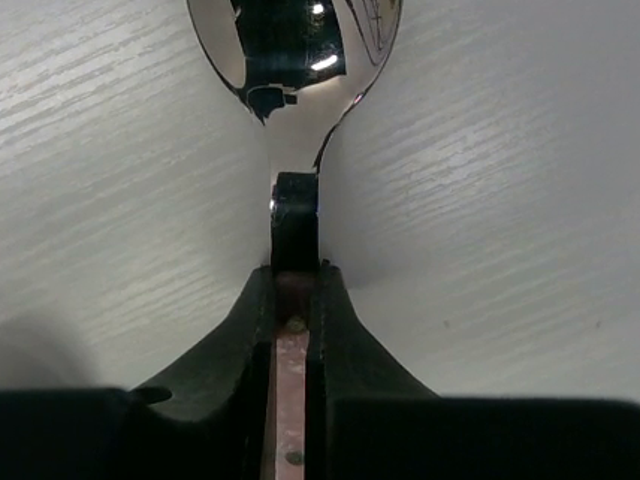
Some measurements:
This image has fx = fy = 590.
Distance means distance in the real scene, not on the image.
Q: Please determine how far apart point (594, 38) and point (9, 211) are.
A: Approximately 13.7 centimetres
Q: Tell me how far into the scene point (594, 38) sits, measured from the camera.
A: Approximately 12.4 centimetres
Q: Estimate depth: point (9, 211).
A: Approximately 13.6 centimetres
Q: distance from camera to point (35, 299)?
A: Approximately 14.8 centimetres
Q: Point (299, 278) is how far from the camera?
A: Approximately 13.3 centimetres
